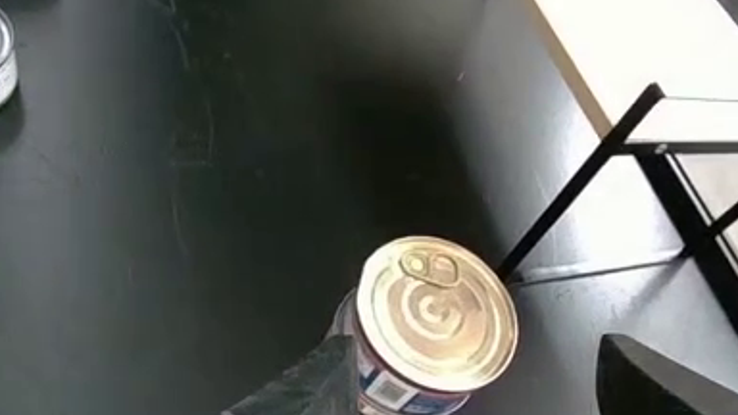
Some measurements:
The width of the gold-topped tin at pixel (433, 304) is 8.6 cm.
